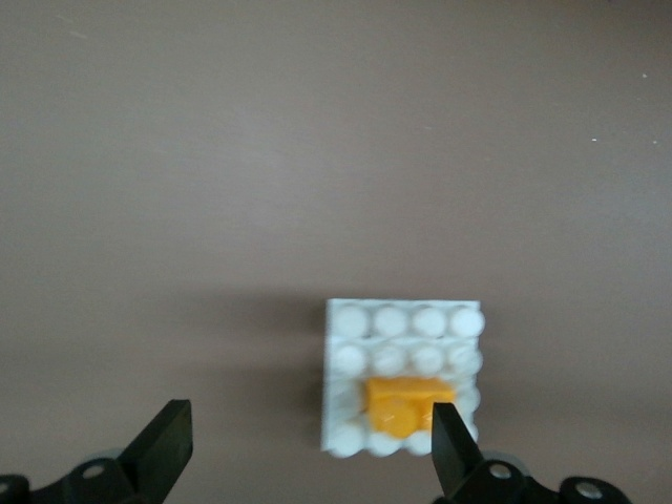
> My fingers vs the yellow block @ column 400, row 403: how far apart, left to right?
right 5.5 centimeters
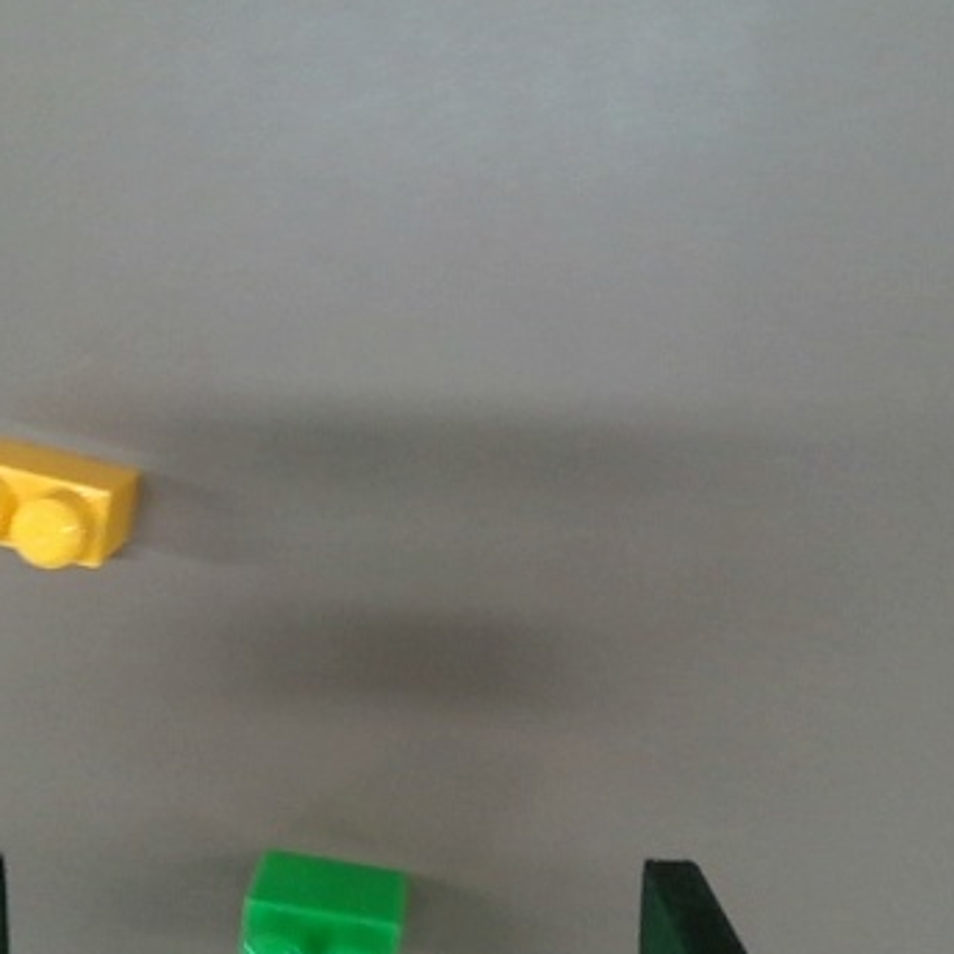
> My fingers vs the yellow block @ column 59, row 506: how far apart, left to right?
left 11.1 centimeters
